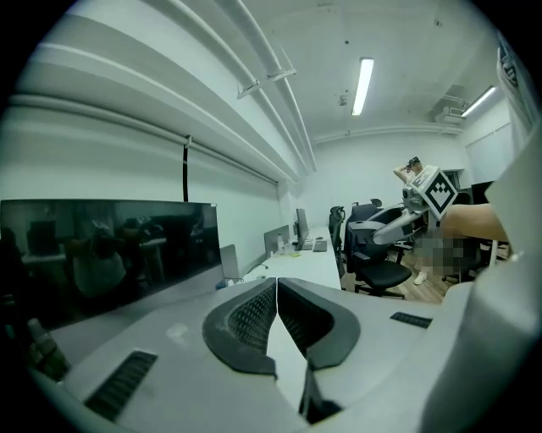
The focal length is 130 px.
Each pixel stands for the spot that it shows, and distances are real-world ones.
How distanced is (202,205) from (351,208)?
2970mm

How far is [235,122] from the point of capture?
3.053 feet

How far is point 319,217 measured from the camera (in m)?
2.90

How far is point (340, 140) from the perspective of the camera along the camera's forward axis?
261.5cm

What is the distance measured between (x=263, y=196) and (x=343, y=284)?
171.7cm

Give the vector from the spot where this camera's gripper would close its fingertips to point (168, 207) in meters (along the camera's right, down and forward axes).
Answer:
(-0.295, -0.077, 0.189)

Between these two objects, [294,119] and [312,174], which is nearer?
[294,119]

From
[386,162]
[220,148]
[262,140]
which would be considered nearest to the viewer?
[220,148]

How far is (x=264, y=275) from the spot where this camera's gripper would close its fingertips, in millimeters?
790

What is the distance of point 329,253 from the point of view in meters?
1.07

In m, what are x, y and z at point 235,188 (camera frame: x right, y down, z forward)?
(-0.371, -0.285, 1.255)

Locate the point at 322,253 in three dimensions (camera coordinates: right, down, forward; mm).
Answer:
(457, 343, 1106)

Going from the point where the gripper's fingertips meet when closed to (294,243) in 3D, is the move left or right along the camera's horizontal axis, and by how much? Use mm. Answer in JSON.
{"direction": "right", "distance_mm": 268}

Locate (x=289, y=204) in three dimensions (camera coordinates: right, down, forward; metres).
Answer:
(0.302, -0.214, 2.278)

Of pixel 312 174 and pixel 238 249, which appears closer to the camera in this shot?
pixel 238 249

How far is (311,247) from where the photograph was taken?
51.93 inches

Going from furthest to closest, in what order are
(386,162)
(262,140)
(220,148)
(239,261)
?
(386,162)
(262,140)
(239,261)
(220,148)

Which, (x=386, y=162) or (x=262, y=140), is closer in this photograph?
(x=262, y=140)

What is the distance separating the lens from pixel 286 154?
2.10 meters

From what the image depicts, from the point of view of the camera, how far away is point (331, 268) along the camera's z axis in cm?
76.2

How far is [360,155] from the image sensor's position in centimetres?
246.0

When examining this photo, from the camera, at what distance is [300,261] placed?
98.1cm

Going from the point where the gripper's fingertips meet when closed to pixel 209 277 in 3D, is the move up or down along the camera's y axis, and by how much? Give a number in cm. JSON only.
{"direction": "down", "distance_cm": 16.7}

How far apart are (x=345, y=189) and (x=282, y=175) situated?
1.58m

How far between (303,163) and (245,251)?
1754 mm

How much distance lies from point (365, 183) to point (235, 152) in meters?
2.78

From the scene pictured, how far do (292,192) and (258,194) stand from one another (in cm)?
109.4
